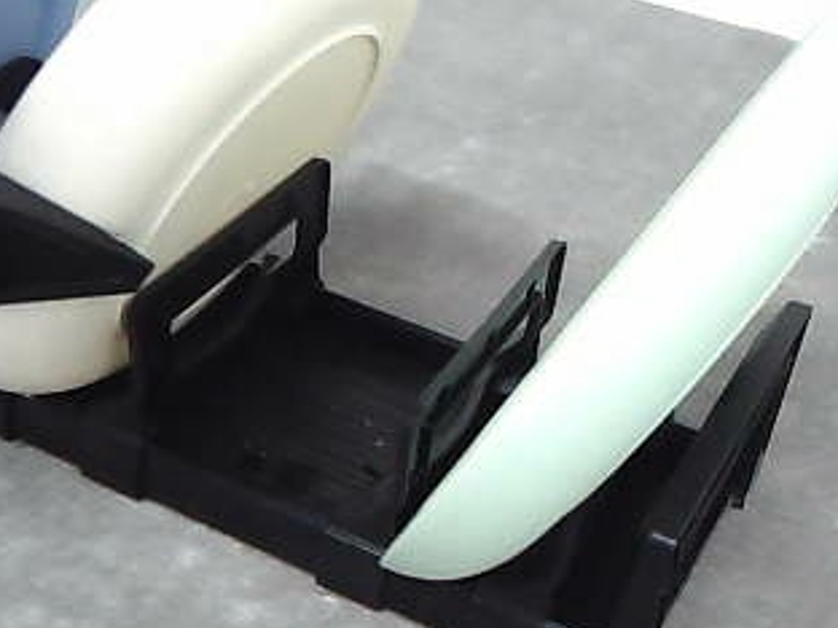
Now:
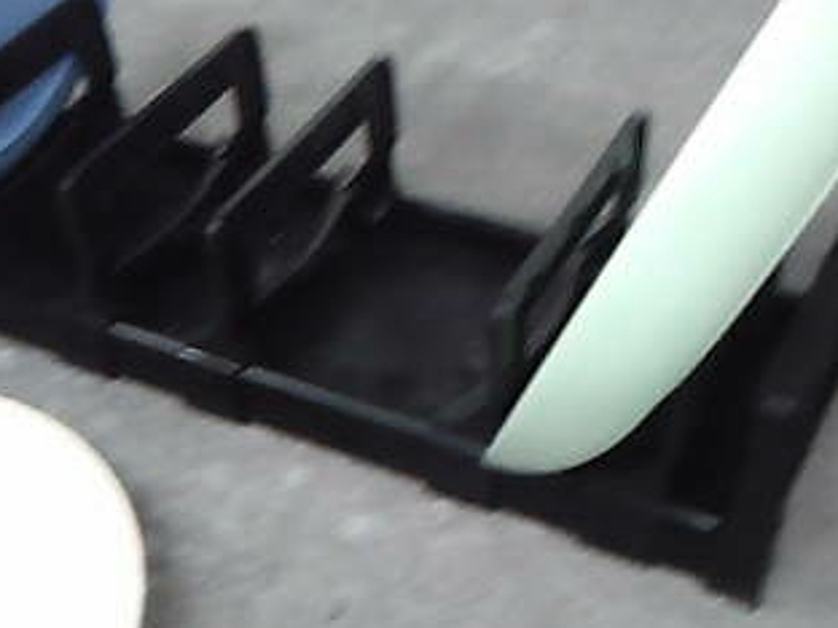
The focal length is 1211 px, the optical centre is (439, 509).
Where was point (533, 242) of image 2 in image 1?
[450, 351]
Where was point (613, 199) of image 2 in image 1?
[527, 318]
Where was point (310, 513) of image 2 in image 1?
[198, 597]
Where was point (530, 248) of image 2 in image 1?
[448, 356]
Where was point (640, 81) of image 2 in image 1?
[560, 205]
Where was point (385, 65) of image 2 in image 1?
[316, 168]
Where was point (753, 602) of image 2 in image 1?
out of view
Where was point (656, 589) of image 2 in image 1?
out of view
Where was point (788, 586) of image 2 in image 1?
out of view
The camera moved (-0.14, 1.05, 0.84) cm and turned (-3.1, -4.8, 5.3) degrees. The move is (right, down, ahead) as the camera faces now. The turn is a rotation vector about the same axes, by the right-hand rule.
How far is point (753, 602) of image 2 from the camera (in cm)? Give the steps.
Match in image 1: out of view, so can't triangulate
Estimated depth ≈ 33.9 cm
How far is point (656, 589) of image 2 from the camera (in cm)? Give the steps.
Match in image 1: out of view, so can't triangulate
Estimated depth ≈ 34.7 cm
